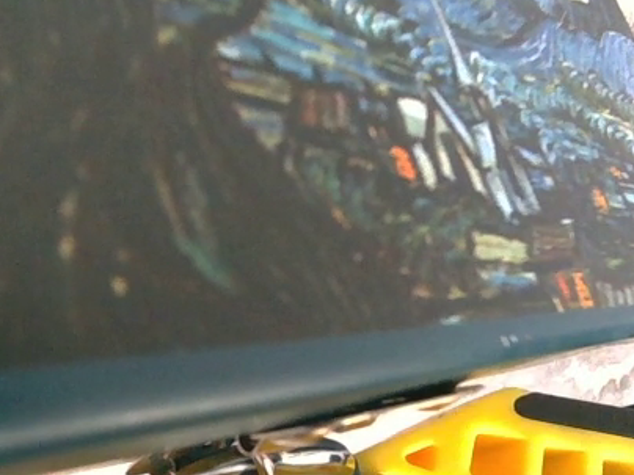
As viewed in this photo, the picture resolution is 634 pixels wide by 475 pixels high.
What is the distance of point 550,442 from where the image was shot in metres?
0.124

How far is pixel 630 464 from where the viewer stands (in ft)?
0.401

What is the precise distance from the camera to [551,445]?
0.124 meters

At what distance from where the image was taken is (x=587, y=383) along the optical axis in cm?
38.8
